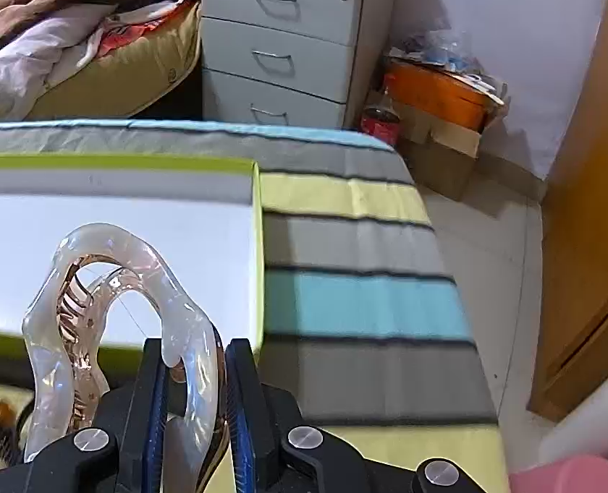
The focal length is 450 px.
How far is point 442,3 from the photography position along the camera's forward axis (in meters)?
1.13

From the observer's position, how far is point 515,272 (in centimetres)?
108.7

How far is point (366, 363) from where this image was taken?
0.779 ft

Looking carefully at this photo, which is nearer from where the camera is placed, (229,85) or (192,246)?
(192,246)

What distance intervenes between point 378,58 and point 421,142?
26.8 centimetres

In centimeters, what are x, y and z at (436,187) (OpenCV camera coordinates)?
(38.8, -16.4, 124.0)

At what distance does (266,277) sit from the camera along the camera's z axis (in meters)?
0.27

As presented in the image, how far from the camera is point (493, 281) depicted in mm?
1053

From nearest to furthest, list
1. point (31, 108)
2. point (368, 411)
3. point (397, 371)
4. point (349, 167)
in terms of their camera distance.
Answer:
point (368, 411) → point (397, 371) → point (349, 167) → point (31, 108)

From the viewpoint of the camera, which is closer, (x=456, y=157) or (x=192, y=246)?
(x=192, y=246)

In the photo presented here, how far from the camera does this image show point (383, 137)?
1094mm

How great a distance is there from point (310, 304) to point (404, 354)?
6.3 cm

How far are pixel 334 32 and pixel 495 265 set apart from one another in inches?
27.15

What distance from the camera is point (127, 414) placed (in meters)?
0.08

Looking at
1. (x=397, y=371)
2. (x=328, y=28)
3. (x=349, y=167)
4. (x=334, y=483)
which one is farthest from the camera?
(x=328, y=28)

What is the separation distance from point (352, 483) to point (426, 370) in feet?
0.61

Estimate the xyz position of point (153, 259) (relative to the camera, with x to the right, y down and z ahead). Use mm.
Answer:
(-41, 4, 116)

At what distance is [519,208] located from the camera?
1301 millimetres

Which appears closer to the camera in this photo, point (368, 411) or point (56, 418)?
point (56, 418)

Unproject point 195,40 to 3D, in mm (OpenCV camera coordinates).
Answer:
(-247, -511, 993)

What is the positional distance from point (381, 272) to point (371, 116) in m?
0.87

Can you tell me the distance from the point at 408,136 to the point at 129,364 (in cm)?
107.1

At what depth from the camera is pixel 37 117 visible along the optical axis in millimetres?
686
